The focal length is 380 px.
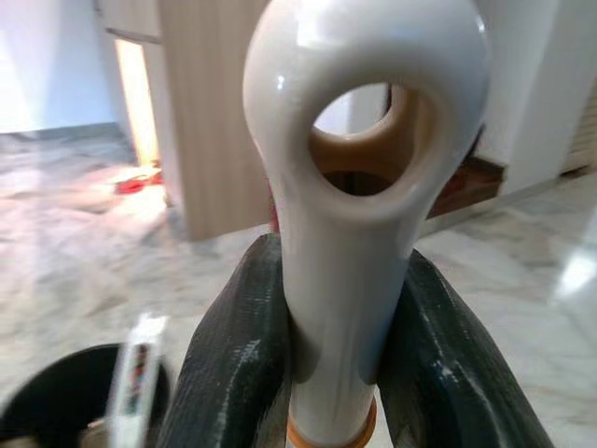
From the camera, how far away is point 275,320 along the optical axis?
0.061m

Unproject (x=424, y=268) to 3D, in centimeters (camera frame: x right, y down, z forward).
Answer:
(2.4, 0.9, 7.4)

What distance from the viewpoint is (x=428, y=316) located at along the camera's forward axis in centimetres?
6.4

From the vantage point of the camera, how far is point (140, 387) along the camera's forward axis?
68.8 cm

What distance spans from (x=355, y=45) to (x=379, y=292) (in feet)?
0.122

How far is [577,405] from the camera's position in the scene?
911mm

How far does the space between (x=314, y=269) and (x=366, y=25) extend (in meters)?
0.036

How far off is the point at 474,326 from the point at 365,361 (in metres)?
0.020

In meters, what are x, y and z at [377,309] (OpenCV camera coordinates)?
(0.012, 0.014, 0.062)

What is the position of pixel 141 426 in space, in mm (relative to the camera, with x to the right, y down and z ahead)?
(-287, 361, 670)

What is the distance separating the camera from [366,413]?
9.1 centimetres

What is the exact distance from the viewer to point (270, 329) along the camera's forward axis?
0.196 feet

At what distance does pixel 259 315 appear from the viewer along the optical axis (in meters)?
0.061

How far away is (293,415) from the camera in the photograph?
9.0cm

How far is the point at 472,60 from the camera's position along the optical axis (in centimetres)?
6.0
